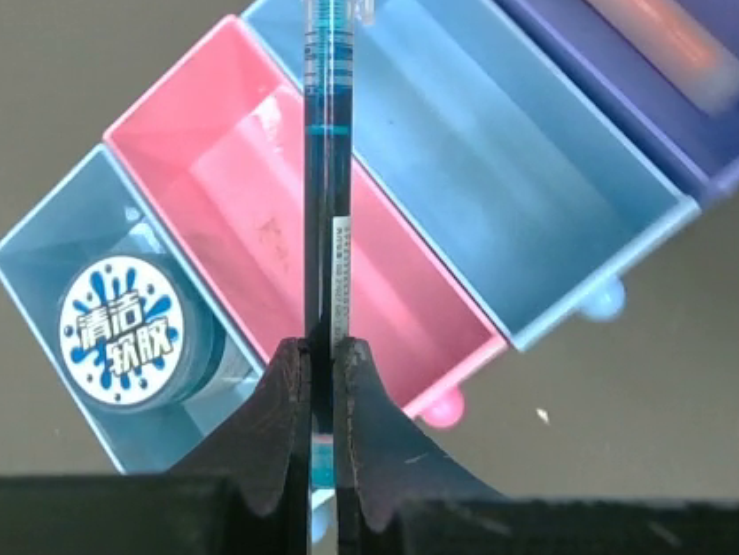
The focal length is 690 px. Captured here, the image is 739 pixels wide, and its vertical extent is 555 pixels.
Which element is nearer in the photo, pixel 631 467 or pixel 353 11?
pixel 353 11

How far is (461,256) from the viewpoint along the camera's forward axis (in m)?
0.313

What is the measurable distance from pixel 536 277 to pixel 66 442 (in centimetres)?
25.1

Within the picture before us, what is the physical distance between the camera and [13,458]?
359 mm

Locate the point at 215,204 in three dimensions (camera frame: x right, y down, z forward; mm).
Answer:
(-77, -36, 338)

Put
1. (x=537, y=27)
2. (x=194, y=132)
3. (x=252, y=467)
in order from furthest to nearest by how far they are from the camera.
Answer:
(x=194, y=132) → (x=537, y=27) → (x=252, y=467)

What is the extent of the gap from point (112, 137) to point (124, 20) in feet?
0.400

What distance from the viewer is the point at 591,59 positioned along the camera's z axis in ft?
1.005

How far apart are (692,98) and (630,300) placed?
0.287 feet

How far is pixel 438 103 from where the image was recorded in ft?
1.050

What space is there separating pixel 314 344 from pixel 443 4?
207 millimetres

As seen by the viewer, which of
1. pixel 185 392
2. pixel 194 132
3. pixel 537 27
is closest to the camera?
pixel 537 27

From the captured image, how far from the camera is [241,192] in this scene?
1.104 feet

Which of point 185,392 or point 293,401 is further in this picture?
point 185,392

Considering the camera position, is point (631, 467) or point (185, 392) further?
point (631, 467)

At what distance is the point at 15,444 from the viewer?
1.179 ft

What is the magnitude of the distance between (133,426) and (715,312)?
246 millimetres

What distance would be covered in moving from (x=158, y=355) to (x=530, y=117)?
187 millimetres

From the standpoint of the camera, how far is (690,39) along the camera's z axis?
0.288 meters

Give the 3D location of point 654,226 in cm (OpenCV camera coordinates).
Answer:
(9.3, -1.7, 23.2)

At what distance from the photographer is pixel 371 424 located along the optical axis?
0.096 m

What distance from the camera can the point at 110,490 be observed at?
1.32 inches

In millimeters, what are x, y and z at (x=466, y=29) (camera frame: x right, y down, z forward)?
(40, -104, 292)
